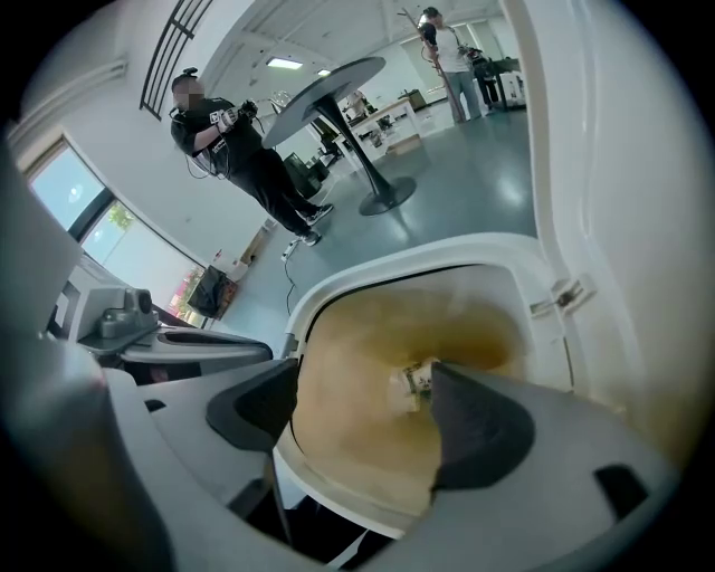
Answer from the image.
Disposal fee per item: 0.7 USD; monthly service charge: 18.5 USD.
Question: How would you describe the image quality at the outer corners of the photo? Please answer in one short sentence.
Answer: The corners are darkened to black by the wide-angle lens.

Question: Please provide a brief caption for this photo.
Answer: Gripper above an open white-rimmed container

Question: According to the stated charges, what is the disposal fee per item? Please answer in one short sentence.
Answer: The disposal fee is 0.7 USD per item.

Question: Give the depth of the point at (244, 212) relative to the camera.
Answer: 262cm from the camera.

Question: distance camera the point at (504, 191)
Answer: 56cm, roughly.

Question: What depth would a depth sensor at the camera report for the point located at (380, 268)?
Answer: I'd say 17cm.

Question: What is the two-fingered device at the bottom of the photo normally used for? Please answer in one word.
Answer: Gripping

